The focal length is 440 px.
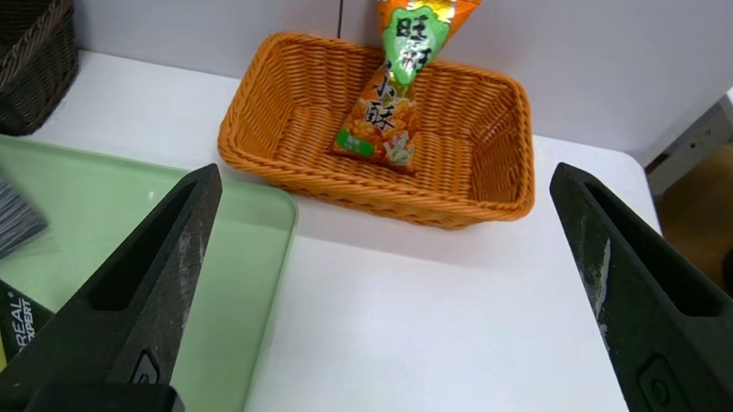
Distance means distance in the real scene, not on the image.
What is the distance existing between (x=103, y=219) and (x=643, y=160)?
0.654 m

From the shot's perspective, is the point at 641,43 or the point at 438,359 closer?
the point at 438,359

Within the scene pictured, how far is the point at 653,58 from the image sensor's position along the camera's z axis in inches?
18.24

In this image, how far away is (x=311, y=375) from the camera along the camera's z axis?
375 millimetres

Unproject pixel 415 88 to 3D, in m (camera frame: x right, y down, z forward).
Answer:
(0.056, -0.136, 0.503)

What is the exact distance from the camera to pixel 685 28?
1.422ft

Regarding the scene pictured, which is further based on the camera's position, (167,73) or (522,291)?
(167,73)

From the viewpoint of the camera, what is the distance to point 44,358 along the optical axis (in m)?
0.061

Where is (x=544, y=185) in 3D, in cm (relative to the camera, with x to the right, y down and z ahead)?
(21.1, -2.5, 52.8)

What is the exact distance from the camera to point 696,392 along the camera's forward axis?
6.9 cm

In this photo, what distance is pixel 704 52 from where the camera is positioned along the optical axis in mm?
454

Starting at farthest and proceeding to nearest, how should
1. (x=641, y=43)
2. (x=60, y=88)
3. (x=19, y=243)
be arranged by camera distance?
(x=60, y=88), (x=641, y=43), (x=19, y=243)

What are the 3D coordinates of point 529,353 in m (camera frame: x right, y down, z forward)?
(0.150, 0.136, 0.412)

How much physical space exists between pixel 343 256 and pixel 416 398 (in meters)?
0.146

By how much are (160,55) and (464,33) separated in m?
0.379

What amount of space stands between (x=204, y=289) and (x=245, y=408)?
0.367 ft

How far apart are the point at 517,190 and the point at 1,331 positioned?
457mm

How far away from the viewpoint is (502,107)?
0.493m

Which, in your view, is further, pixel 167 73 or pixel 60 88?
pixel 167 73

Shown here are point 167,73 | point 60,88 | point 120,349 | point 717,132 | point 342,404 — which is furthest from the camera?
point 717,132

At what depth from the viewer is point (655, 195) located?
0.951m

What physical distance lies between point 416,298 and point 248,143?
0.224 meters

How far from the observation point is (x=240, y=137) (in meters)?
0.416
